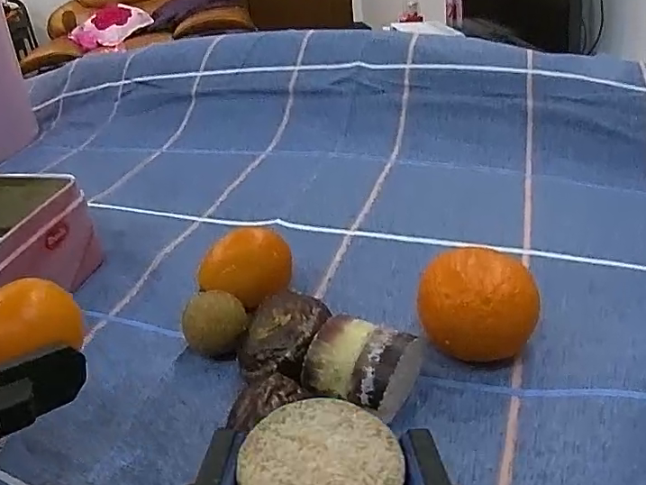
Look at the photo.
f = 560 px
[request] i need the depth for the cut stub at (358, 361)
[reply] 0.171 m.
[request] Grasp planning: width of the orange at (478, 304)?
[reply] 0.045 m.
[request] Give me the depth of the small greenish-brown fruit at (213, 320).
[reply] 0.211 m.
